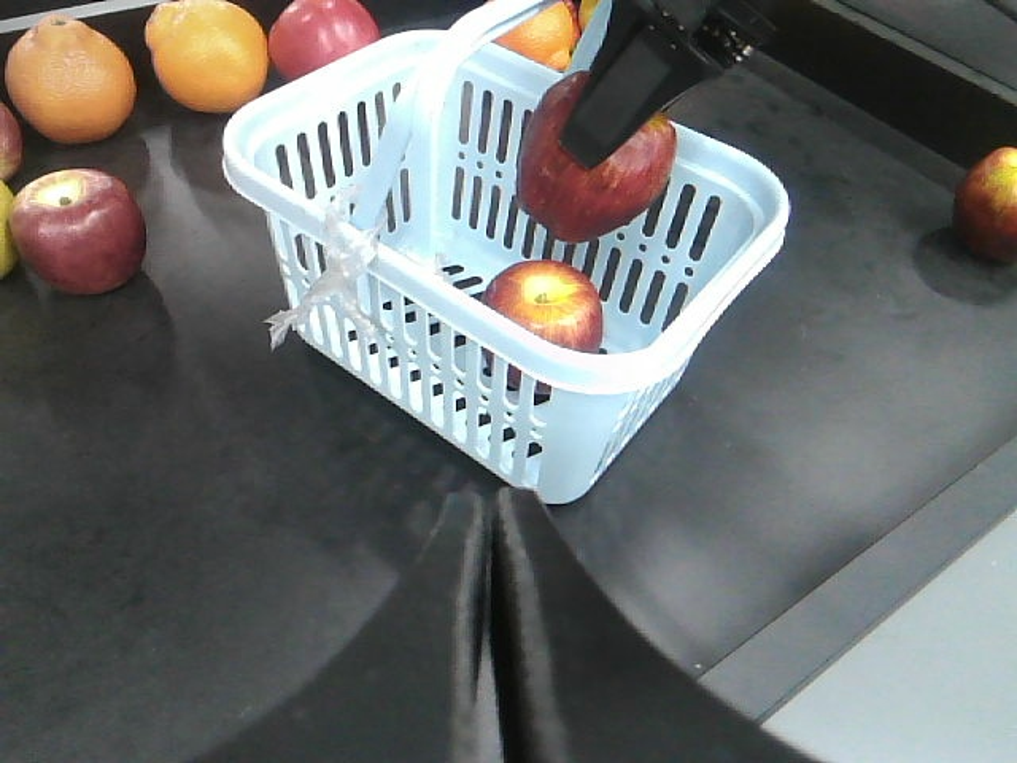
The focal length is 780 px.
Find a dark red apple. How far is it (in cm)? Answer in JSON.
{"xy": [987, 191], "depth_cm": 56.9}
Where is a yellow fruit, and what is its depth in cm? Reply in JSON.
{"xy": [207, 43], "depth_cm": 62.7}
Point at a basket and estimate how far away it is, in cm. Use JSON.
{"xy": [439, 356], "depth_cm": 40.2}
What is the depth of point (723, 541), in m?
0.430
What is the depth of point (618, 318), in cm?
51.7
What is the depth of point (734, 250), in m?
0.421
